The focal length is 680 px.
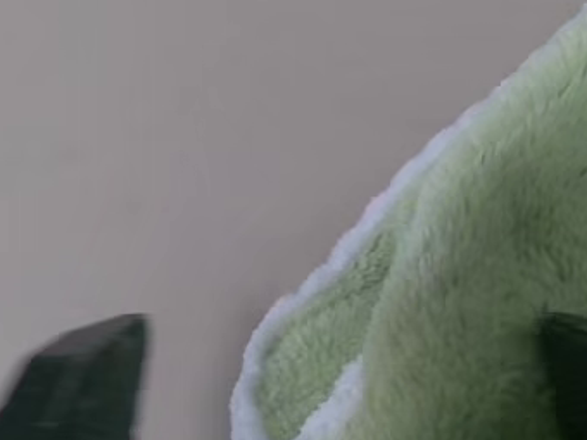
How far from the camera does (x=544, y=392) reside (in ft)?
0.292

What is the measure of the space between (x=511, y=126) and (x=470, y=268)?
2.4 cm

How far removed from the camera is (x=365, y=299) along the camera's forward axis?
10.4cm

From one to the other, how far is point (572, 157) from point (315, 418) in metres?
0.055

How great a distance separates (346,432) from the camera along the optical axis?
0.286 ft

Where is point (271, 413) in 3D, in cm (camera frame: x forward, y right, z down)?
(10.0, -0.3, 2.9)

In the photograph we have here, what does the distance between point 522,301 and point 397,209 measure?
23 millimetres

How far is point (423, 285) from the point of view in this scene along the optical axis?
0.094m

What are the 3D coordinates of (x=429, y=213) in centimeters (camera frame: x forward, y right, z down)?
(9.9, 1.9, -0.1)

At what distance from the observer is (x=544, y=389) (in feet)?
0.293

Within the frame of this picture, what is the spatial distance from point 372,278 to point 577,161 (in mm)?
36

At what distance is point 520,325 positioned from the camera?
9.4 cm

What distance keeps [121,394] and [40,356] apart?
0.011 metres

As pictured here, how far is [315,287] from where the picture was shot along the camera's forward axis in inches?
4.30

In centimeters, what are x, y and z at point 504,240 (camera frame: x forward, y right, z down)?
(9.8, 3.0, 0.3)

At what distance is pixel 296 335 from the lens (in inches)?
4.18

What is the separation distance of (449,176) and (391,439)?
3.9cm

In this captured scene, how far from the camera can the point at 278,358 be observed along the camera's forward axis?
0.346 feet
